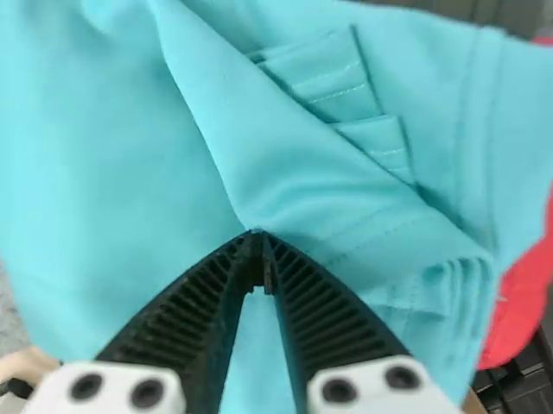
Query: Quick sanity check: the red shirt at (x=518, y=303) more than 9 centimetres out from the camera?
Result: yes
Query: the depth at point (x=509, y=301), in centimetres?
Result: Maybe 17.0 centimetres.
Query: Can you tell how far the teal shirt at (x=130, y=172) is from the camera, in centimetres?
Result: The camera is 13.5 centimetres from the teal shirt at (x=130, y=172).
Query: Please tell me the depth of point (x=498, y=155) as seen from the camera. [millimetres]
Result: It's roughly 120 millimetres from the lens.
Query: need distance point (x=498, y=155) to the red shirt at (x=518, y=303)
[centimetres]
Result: They're about 8.6 centimetres apart.
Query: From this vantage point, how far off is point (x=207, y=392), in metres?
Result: About 0.088 metres.
